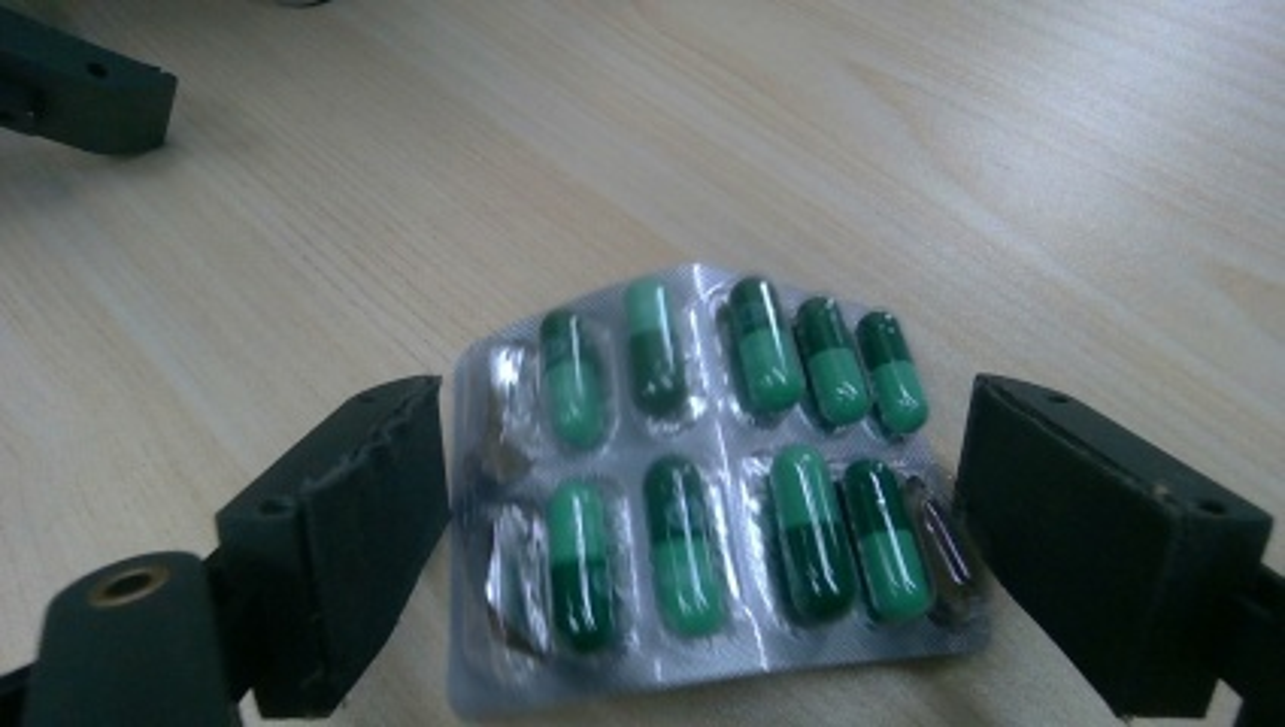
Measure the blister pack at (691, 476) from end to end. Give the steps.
Physical size: about 6.9 cm
Edge pixels: (452, 508), (924, 446)
Apparent size = sqrt((924 - 452)^2 + (508 - 446)^2) = 476 px
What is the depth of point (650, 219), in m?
0.131
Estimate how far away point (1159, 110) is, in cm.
14.4
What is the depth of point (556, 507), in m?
0.084
